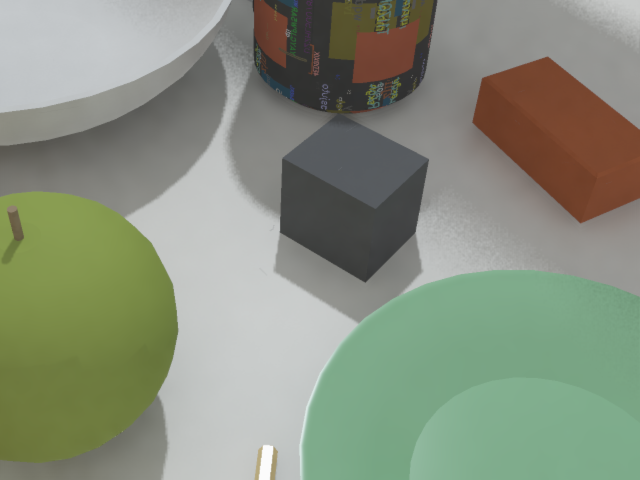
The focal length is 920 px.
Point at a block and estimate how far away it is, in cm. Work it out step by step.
Position in the image: (562, 137)
Edges: (499, 73), (634, 199)
Size in the image = √((634 − 499)² + (199 − 73)²) = 185 px
Actual size ≈ 7.5 cm
Distance = focal length × actual size ÷ size in the image = 920 × 7.5 ÷ 185 = 37.3 cm
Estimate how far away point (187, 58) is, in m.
0.348
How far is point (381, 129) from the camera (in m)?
0.391
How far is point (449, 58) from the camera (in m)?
0.431
